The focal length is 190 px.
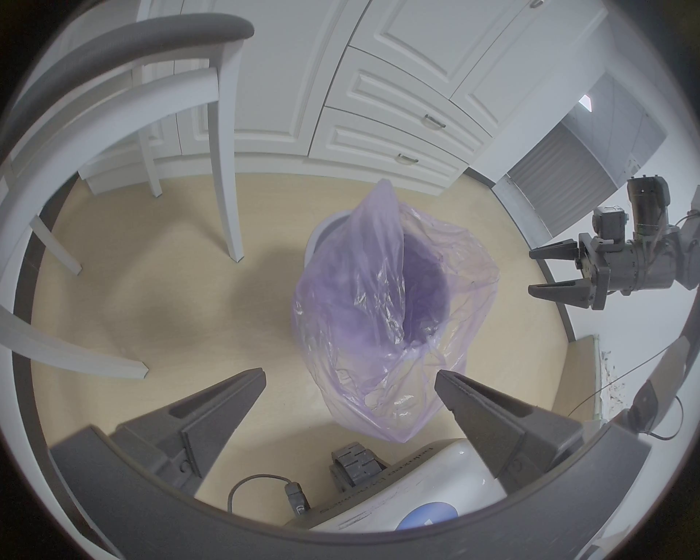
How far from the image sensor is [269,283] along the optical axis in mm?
423

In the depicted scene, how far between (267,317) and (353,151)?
1.995ft

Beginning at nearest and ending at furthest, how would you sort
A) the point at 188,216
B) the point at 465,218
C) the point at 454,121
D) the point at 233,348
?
the point at 233,348, the point at 188,216, the point at 454,121, the point at 465,218

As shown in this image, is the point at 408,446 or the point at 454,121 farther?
the point at 454,121

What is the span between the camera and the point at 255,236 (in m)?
0.46

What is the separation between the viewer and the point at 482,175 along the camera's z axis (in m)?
1.68

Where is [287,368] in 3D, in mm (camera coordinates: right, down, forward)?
(-129, 182, 358)

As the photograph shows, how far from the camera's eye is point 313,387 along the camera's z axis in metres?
0.36

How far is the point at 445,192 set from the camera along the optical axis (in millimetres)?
1098

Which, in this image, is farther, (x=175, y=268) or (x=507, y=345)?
(x=507, y=345)

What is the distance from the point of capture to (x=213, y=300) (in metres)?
0.35

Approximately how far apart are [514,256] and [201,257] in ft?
6.14

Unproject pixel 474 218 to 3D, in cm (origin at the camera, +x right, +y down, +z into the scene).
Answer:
(85.1, -42.2, 111.4)

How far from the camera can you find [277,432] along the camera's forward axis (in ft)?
0.96

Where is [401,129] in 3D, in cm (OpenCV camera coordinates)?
(18.4, -53.0, 54.1)

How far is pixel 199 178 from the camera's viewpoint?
1.524 feet

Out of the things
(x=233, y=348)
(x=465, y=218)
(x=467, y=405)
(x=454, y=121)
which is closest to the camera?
(x=467, y=405)

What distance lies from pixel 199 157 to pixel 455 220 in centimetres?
119.3

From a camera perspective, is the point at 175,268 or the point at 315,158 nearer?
the point at 175,268

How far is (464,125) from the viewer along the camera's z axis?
0.55 metres

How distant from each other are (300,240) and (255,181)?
0.28m

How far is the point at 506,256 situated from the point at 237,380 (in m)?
1.59

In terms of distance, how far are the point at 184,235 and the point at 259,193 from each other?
10.16 inches
